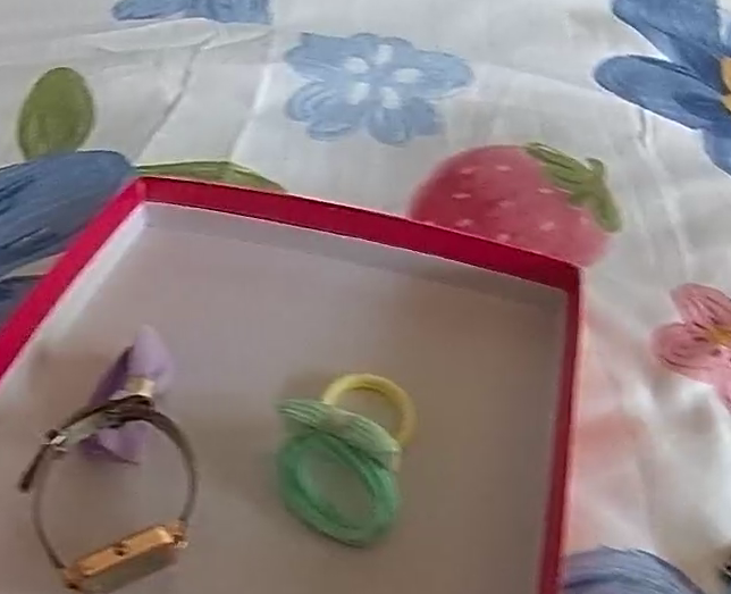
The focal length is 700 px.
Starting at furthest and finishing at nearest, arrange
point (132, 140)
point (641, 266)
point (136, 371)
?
point (132, 140) → point (641, 266) → point (136, 371)

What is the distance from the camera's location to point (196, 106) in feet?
1.314

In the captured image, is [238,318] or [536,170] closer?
[238,318]

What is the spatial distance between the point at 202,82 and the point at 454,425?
0.270 m

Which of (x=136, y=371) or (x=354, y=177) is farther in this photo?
(x=354, y=177)

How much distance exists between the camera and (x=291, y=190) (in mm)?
375

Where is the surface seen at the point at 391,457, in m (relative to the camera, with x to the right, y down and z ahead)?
(0.008, 0.051, 0.220)

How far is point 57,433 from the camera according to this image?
214 mm

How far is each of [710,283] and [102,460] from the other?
0.985 feet

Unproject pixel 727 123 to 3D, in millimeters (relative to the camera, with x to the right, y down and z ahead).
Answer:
(265, -145, 471)

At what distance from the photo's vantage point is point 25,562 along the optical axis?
0.203 meters

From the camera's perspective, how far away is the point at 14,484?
22.5 cm

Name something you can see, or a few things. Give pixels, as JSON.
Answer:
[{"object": "red box", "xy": [549, 469]}, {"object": "watch", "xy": [118, 526]}]

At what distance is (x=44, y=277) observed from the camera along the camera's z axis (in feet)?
0.885

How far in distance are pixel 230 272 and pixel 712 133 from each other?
1.165 ft

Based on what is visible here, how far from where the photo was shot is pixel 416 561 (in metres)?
0.215

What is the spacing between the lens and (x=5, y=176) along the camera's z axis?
346 millimetres

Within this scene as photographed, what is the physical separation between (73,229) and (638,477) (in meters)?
0.278
